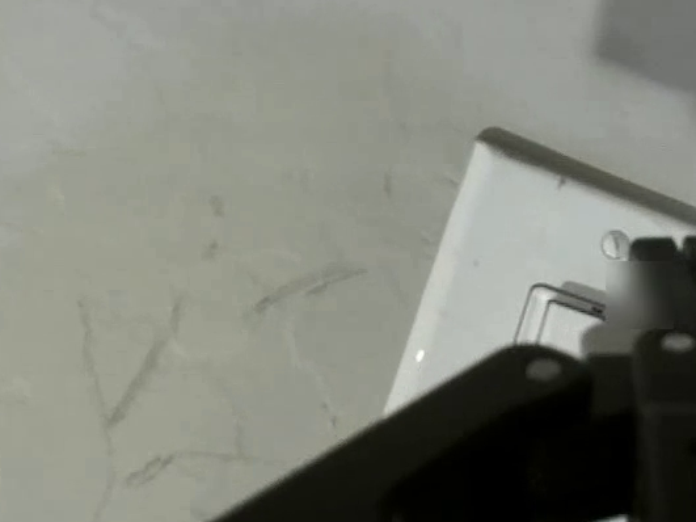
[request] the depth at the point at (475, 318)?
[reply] 22.0 centimeters
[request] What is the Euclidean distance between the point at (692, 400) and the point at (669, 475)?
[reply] 2.3 centimeters
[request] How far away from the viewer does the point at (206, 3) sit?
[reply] 22.6 centimeters
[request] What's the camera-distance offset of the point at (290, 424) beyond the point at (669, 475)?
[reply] 12.7 centimeters
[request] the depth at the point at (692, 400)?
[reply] 11.2 centimeters
